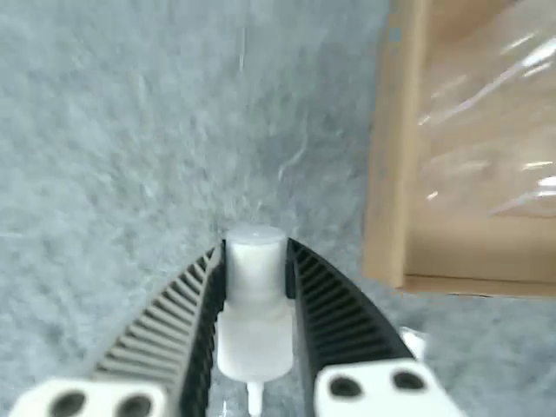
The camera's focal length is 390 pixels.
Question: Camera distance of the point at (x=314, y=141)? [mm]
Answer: 242 mm

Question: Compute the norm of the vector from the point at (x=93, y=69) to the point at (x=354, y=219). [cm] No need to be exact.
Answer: 18 cm

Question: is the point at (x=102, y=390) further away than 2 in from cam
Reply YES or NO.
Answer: YES

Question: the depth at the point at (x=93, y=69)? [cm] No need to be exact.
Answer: 24 cm

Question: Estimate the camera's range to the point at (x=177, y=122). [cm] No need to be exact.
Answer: 24 cm

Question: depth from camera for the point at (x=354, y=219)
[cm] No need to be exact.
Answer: 24 cm

